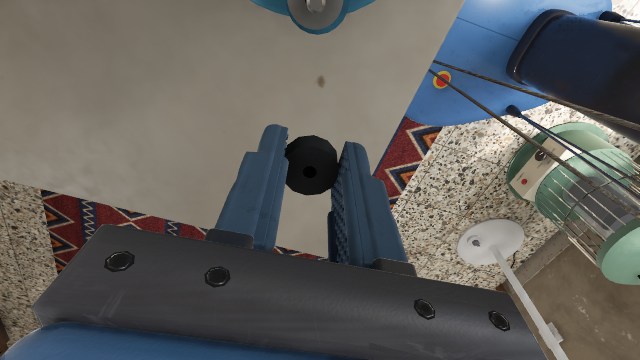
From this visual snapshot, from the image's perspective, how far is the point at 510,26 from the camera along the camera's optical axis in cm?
76.1

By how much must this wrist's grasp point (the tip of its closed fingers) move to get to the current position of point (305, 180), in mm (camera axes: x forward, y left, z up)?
(-6, 2, -11)

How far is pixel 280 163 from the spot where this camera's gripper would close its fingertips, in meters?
0.039

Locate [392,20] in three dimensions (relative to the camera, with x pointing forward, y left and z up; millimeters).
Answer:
(285, -68, 149)

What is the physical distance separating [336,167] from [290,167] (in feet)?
0.071

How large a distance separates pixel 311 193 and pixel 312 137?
28 millimetres

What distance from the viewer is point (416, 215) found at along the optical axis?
146.7 centimetres

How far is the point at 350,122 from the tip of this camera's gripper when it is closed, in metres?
0.200

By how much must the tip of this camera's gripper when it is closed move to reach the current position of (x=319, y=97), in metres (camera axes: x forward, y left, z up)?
(0.173, -0.004, 0.077)

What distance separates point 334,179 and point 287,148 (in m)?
0.027

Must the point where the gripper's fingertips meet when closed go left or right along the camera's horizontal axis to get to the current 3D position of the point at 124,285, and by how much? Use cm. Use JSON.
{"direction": "left", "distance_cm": 2.9}

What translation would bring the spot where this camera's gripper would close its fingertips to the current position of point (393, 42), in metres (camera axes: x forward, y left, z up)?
(0.142, -0.076, 0.122)

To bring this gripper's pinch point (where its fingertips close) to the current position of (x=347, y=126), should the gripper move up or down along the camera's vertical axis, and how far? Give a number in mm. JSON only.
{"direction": "up", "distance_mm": 50}

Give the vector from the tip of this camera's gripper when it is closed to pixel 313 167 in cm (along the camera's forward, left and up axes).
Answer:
(0.0, -0.1, -0.5)

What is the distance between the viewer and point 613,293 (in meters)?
1.234

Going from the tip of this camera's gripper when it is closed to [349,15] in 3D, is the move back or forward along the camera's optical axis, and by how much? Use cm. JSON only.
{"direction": "forward", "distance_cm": 13.0}

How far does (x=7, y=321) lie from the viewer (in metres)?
1.984

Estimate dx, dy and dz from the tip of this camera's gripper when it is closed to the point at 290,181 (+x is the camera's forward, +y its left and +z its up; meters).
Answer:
(-0.006, 0.010, -0.012)

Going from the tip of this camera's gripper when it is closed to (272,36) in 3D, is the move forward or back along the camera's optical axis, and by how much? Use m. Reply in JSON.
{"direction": "forward", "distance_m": 0.140}

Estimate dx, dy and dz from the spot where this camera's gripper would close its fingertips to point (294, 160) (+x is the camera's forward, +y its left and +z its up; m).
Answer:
(-0.012, 0.007, -0.002)
